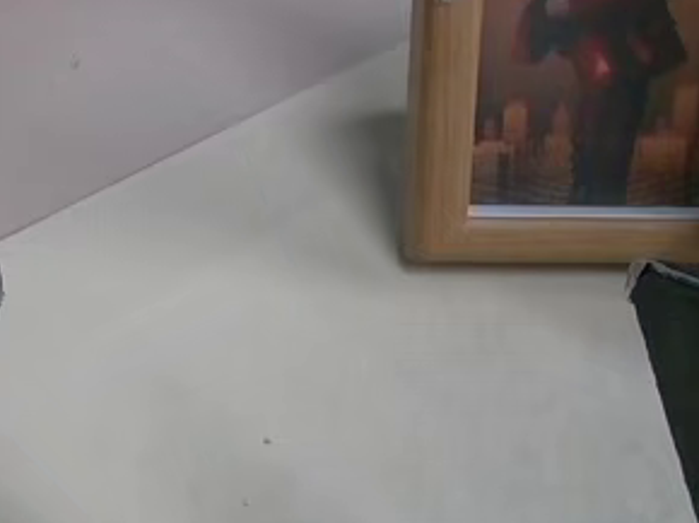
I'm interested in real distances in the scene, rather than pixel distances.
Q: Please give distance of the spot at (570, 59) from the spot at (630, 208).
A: Approx. 4.6 cm
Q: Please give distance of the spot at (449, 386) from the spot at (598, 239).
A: Approx. 6.8 cm
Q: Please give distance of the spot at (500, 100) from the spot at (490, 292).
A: Approx. 5.3 cm
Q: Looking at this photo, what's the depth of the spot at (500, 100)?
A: Approx. 26.7 cm
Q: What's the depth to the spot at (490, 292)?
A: Approx. 27.1 cm
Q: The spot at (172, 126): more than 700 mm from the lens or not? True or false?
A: False
